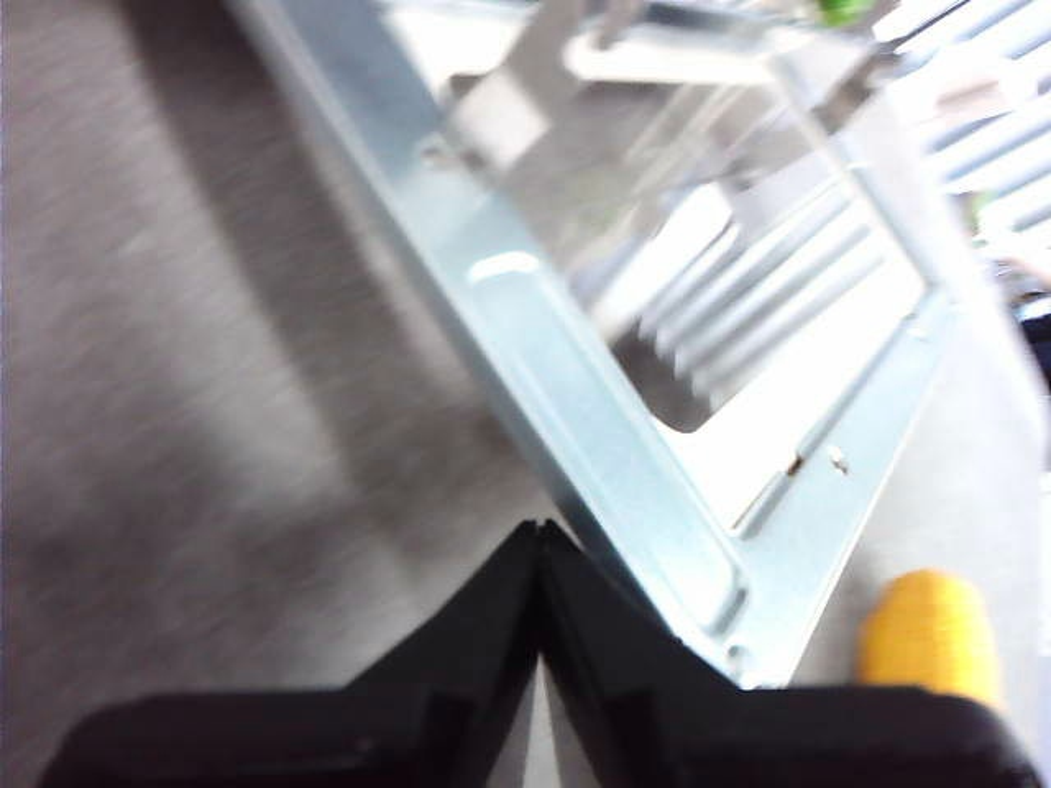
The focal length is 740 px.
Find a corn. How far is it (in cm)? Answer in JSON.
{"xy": [928, 632], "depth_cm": 26.6}
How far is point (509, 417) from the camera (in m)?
0.12
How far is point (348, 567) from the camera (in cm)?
15.5
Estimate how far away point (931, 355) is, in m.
0.26
